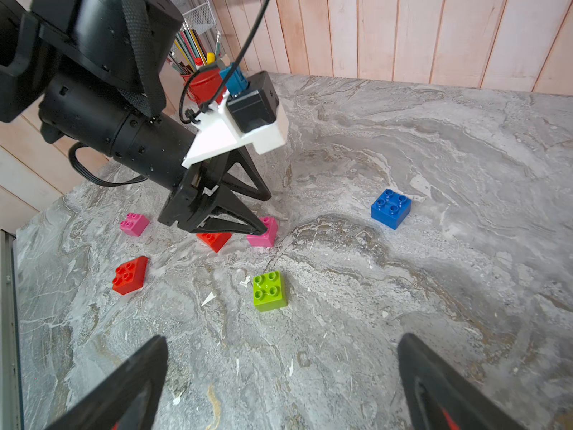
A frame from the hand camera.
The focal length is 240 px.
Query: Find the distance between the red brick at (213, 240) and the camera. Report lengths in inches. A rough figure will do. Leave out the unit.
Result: 13
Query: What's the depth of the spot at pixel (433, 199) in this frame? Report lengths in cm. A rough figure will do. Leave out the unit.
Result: 29
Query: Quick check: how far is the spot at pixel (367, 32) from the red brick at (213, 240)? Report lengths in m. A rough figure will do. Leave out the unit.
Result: 0.46
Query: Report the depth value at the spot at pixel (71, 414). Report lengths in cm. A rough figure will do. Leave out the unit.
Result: 6
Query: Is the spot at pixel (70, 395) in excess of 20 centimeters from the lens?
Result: Yes
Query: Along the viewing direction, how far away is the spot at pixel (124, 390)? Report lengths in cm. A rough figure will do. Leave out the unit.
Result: 7
